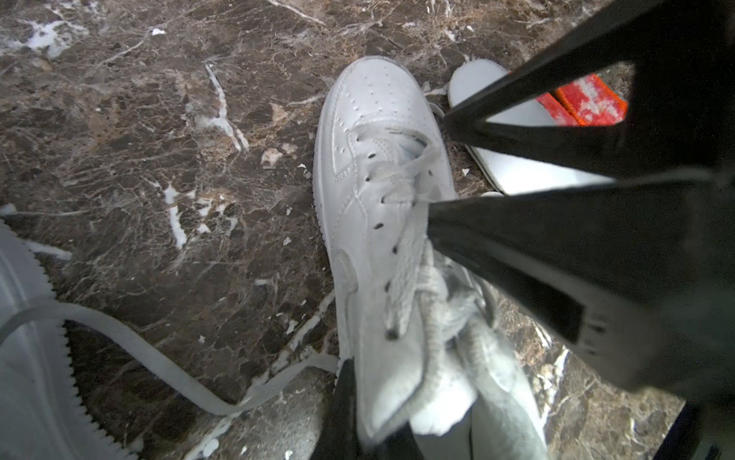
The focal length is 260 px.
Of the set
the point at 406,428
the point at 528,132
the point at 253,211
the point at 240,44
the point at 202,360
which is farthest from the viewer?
the point at 240,44

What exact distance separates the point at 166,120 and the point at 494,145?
20.4 centimetres

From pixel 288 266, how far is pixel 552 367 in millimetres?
212

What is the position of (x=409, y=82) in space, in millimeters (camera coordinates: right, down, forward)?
(31, -85, 167)

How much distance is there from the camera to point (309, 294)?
170 mm

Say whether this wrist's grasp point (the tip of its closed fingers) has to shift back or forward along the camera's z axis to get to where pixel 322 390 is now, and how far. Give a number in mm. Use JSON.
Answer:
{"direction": "forward", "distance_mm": 63}

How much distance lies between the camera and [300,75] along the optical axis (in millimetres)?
211

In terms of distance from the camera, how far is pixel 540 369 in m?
0.196

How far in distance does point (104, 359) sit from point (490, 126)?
222 mm

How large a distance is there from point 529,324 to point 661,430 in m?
0.134

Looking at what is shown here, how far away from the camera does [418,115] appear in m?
0.152

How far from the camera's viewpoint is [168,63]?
18.6cm

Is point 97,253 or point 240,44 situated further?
point 240,44

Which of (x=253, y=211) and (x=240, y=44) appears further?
(x=240, y=44)

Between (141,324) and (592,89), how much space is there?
1.479 ft

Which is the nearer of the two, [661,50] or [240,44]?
[661,50]

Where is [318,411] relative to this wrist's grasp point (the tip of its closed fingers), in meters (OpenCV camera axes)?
(-0.026, 0.056, 0.059)

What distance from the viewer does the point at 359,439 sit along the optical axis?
0.199 feet

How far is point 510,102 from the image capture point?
0.095m

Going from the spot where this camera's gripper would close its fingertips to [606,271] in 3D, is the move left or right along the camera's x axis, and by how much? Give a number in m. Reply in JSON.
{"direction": "right", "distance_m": 0.042}

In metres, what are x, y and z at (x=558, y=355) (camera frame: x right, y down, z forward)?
(0.155, 0.097, 0.202)

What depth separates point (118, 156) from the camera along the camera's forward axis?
163 millimetres

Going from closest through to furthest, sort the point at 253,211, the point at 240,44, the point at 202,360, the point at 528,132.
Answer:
1. the point at 528,132
2. the point at 202,360
3. the point at 253,211
4. the point at 240,44

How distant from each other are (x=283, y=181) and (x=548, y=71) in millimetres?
156

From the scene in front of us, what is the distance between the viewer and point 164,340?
0.477ft

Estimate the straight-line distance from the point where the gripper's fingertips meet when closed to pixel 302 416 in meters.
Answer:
0.087

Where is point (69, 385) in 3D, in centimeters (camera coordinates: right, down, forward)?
(-14.5, 7.6, 12.9)
